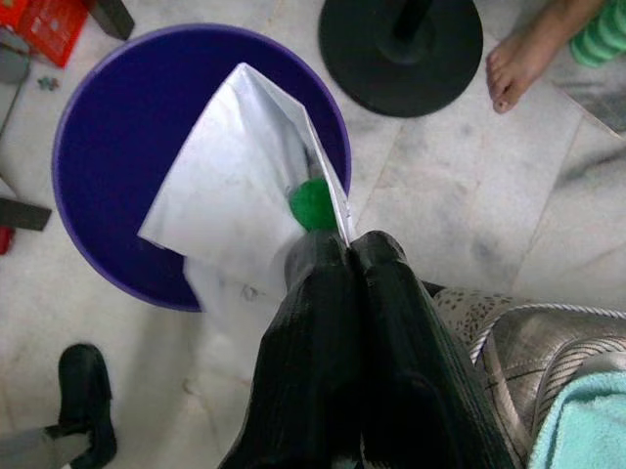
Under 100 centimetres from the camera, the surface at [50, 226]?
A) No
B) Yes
B
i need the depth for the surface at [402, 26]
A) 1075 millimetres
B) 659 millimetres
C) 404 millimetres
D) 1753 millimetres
B
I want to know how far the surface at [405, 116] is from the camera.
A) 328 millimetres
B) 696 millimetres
B
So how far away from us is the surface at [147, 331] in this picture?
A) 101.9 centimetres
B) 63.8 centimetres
B
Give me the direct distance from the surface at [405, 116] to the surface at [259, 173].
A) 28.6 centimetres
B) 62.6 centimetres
B
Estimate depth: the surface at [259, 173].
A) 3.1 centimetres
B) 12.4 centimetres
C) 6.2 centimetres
B
